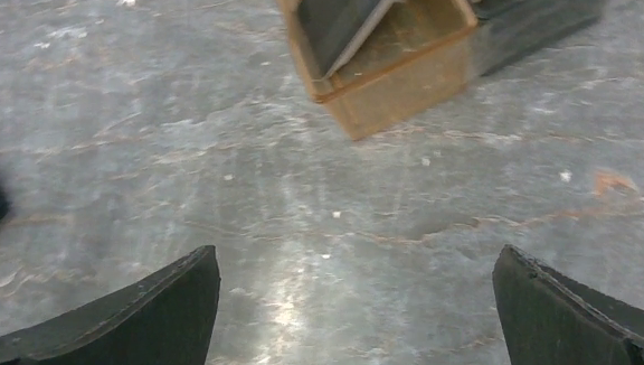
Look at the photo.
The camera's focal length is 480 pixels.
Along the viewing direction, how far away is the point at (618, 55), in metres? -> 0.249 metres
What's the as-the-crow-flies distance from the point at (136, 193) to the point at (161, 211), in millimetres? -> 22 millimetres
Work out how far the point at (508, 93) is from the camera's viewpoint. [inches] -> 10.3 inches
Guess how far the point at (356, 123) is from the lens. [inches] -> 10.0 inches
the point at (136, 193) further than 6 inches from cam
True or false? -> True
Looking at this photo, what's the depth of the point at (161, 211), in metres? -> 0.305 metres
